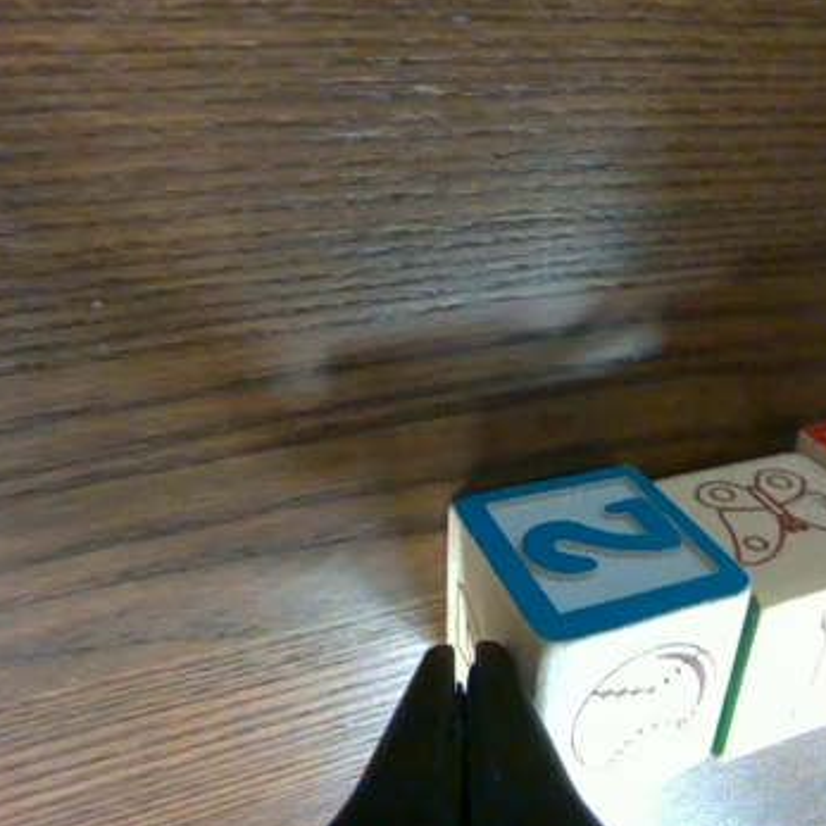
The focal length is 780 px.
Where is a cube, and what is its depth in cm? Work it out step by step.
Pixel: (596, 584)
Endpoints: (598, 472), (598, 779)
Apparent size = 779 - 472 = 307 px
True size ≈ 4.0 cm
Distance = focal length · true size / apparent size = 780 · 4.0 / 307 = 10.2 cm
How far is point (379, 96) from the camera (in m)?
0.082
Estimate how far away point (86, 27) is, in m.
0.069
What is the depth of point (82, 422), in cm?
8.3
